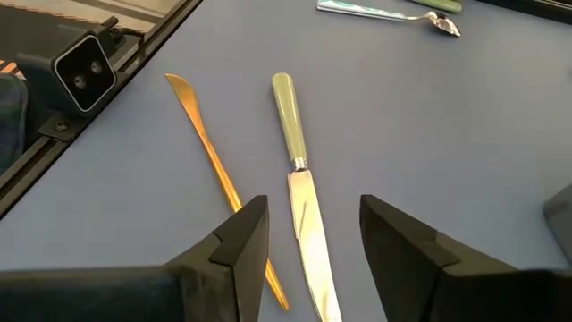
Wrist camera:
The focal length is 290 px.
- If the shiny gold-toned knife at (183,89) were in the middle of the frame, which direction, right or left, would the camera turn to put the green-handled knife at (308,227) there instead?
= right
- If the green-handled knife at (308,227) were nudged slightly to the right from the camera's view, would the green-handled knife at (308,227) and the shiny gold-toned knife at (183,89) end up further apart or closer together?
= further apart
